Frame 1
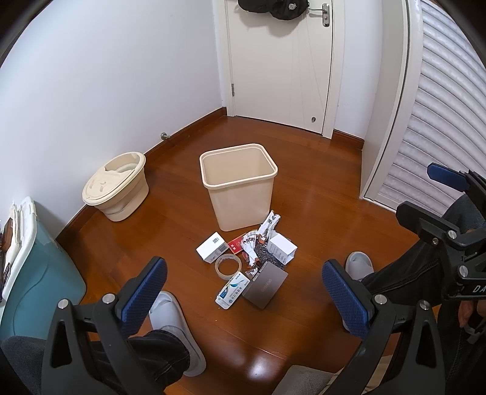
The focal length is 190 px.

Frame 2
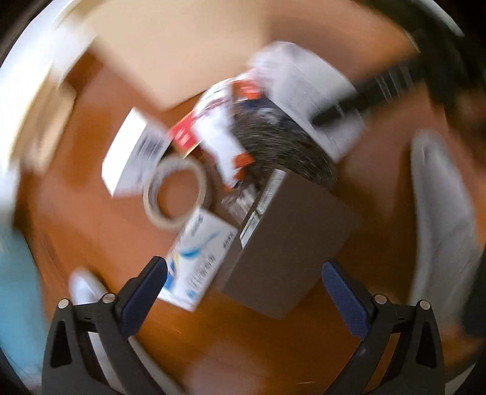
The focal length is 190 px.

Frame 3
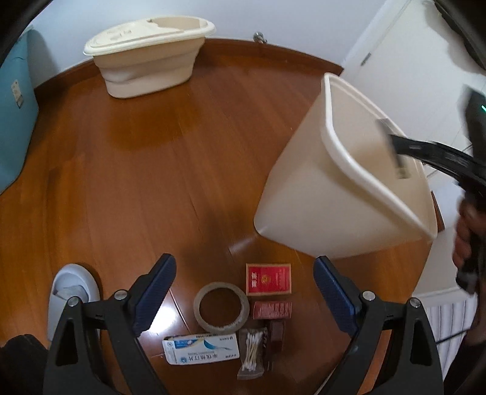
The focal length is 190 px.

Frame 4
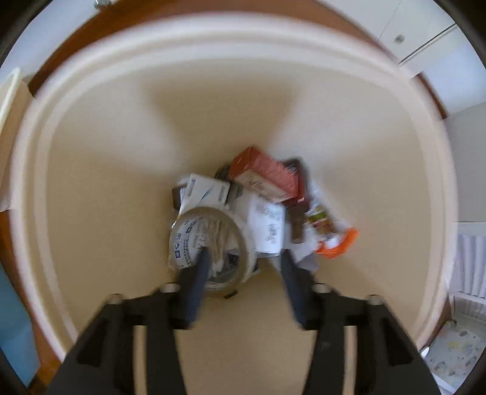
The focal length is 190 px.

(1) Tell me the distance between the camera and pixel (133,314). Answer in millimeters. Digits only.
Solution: 66
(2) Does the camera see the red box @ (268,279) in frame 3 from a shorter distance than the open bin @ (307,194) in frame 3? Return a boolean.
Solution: False
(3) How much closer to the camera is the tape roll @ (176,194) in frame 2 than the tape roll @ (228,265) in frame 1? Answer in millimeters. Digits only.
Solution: 372
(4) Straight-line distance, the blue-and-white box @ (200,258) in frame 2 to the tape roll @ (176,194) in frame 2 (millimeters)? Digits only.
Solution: 101
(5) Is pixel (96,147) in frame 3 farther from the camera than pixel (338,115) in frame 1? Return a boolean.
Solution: False
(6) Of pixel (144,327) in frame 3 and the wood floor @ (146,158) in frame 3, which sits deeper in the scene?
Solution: wood floor @ (146,158) in frame 3
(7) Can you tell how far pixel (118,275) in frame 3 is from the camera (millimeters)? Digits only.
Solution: 240
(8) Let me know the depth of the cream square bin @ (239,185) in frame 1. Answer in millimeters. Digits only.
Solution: 565
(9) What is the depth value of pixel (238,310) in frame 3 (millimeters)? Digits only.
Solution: 276
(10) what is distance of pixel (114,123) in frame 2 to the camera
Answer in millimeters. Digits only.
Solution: 318
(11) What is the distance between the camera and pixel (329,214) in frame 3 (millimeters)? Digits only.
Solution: 215
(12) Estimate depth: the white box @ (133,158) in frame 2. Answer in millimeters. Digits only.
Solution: 221
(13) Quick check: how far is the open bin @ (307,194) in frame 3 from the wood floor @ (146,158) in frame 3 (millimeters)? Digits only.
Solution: 303
